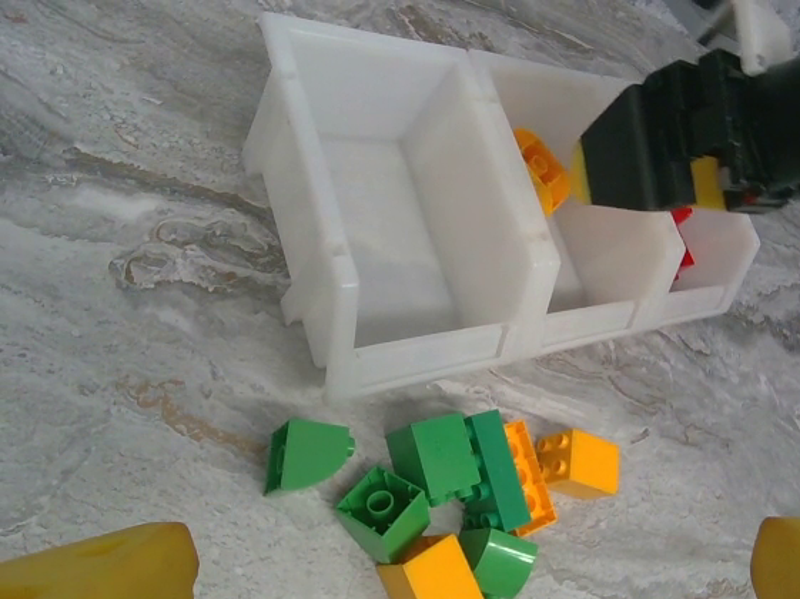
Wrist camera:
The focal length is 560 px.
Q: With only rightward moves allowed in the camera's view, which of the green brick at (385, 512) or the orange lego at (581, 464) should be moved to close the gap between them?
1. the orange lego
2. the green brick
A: 2
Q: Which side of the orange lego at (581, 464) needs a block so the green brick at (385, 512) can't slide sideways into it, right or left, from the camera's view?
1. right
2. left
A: 2
